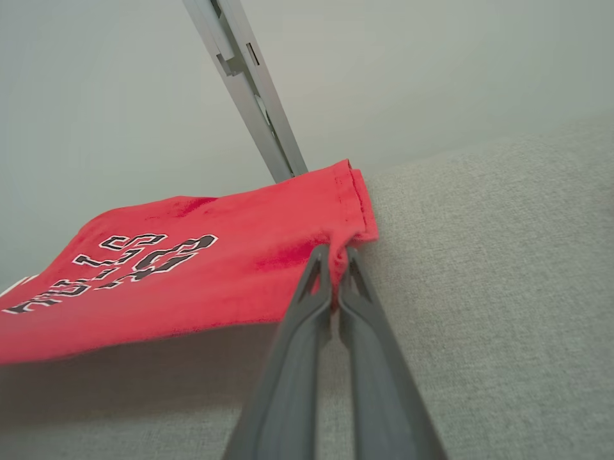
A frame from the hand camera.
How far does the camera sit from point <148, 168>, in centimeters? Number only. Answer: 67
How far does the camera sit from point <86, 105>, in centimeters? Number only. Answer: 59
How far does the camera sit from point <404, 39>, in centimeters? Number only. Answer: 50
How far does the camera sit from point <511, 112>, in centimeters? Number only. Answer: 55
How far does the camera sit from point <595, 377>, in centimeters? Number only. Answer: 13
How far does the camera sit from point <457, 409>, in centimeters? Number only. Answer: 14
